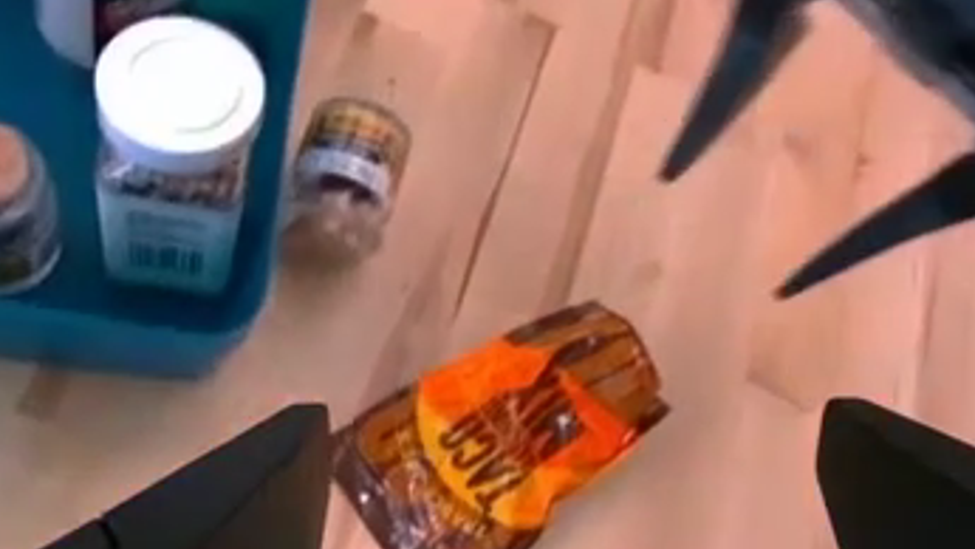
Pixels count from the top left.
**Question:** Estimate where the white-capped jar is relative to the camera in 3D, returning x, y, z in inches with axes x right, y down, z forward.
**Answer:** (-3.4, -1.4, 9.6)

